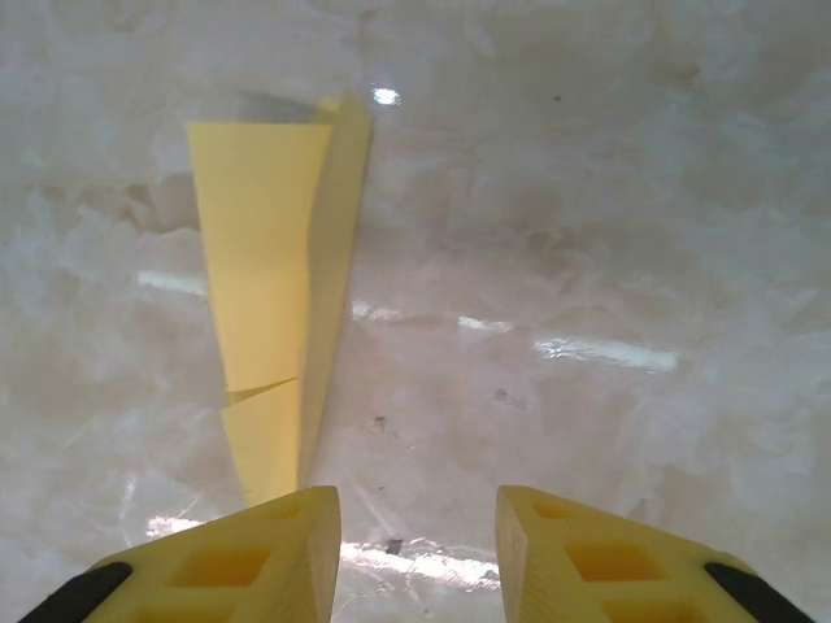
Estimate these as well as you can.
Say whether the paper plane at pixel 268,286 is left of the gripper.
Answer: yes
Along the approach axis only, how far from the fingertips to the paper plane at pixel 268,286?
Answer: 12.9 cm
